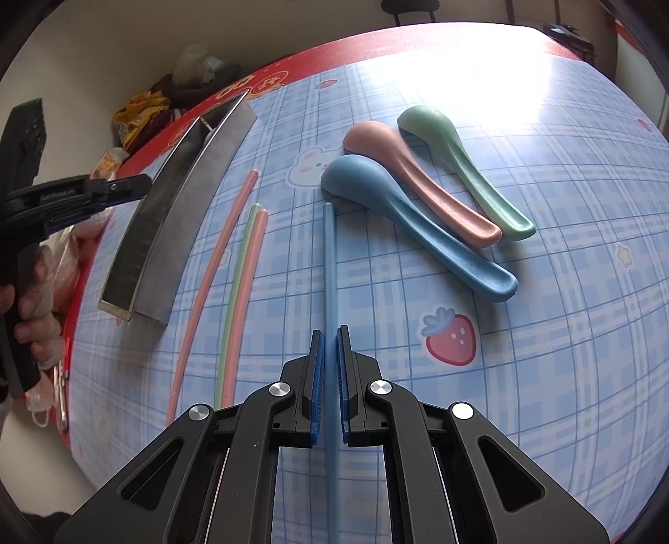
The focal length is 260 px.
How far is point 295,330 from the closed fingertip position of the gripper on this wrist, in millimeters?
24

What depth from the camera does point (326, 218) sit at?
160 mm

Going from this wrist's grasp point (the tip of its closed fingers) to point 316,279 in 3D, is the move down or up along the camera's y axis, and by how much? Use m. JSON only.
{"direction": "up", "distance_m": 0.036}

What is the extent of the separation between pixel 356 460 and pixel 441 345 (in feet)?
0.226

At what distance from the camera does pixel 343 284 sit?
0.141 m

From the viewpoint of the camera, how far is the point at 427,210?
0.459ft

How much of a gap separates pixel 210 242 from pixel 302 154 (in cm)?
10.8

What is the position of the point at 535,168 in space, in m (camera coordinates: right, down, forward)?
(0.140, -0.075, 0.122)

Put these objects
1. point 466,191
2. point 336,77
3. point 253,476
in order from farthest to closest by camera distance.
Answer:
point 336,77 > point 466,191 > point 253,476

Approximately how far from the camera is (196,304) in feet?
0.561

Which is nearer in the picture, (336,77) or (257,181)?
(257,181)

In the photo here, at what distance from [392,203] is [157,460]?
15.3 centimetres

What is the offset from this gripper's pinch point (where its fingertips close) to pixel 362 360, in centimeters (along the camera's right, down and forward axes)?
(1.2, -0.5, -3.3)

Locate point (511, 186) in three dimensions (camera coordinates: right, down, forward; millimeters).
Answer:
(114, -57, 125)

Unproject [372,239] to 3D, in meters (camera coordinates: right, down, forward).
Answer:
(0.025, -0.022, 0.146)

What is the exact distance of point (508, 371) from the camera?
0.092 meters

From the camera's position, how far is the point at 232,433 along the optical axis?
2.55 inches

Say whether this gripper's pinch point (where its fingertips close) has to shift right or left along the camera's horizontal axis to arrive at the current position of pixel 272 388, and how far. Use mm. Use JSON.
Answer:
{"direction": "left", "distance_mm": 20}

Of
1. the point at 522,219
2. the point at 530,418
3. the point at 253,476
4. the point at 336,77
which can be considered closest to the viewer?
the point at 253,476

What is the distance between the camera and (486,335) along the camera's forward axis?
0.338 feet

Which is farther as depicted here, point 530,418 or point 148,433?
point 148,433

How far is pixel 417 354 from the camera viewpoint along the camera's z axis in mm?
113

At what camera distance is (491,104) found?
15.6 cm

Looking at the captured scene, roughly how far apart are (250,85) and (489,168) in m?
0.461

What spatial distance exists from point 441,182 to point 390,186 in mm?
37

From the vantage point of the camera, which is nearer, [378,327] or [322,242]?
[378,327]

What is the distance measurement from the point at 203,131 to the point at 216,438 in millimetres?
370
